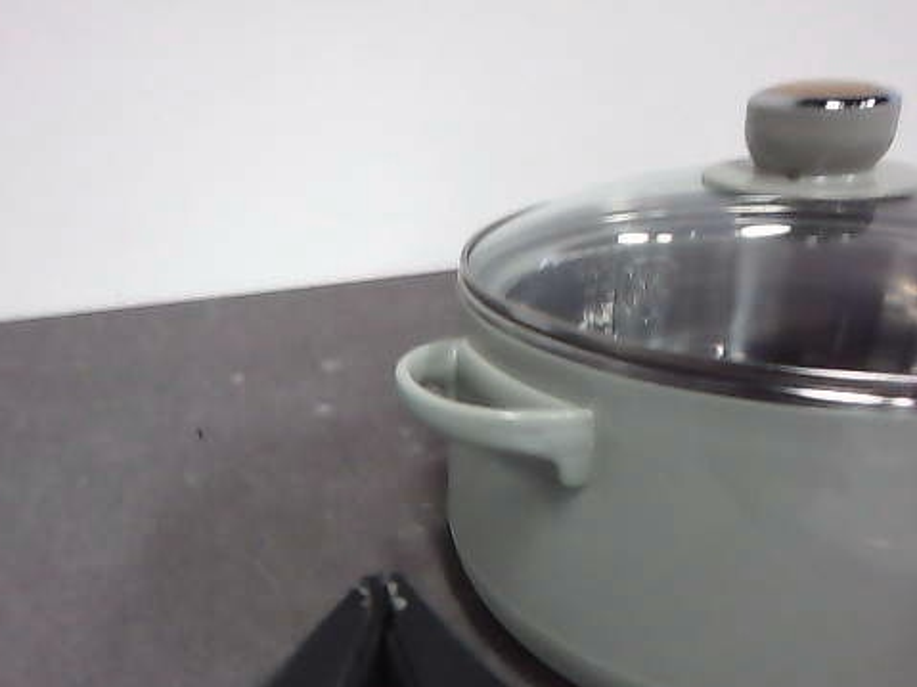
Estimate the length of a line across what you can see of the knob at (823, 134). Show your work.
Real size ≈ 3.0 cm
Edges: (823, 81), (823, 175)
Size in pixels = 175 - 81 = 94 px
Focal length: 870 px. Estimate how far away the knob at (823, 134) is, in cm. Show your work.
Depth = focal length × real size / size in pixels = 870 × 3.0 / 94 = 27.8 cm
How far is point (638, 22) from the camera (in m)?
0.755
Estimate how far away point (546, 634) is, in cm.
29.2
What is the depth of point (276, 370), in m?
0.611
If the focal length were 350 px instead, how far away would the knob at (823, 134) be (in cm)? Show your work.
Depth = focal length × real size / size in pixels = 350 × 3.0 / 94 = 11.2 cm
